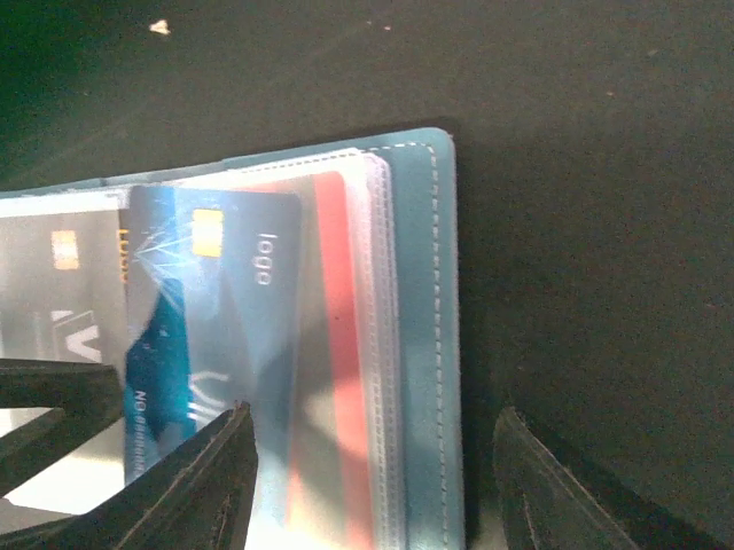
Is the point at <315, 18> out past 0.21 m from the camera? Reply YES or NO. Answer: NO
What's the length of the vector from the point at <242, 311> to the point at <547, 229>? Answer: 0.068 m
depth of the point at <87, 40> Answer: 0.133 m
